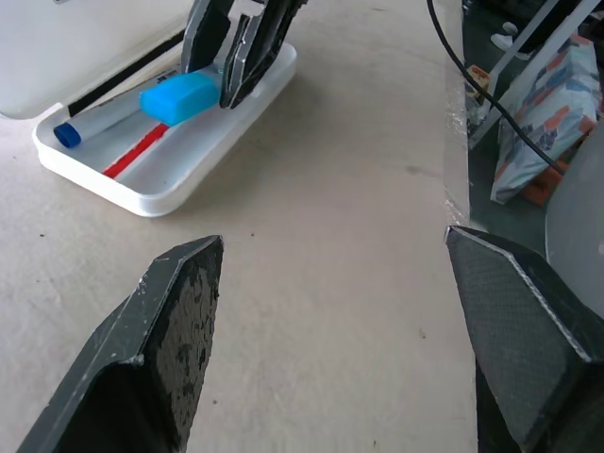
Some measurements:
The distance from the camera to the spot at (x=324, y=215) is 0.230 m.
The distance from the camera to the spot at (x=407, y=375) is 0.184 m.
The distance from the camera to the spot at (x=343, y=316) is 0.194 m.
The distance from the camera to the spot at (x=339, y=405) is 0.167 m.
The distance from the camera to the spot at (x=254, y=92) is 0.261 m.
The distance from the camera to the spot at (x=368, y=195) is 0.251 m.
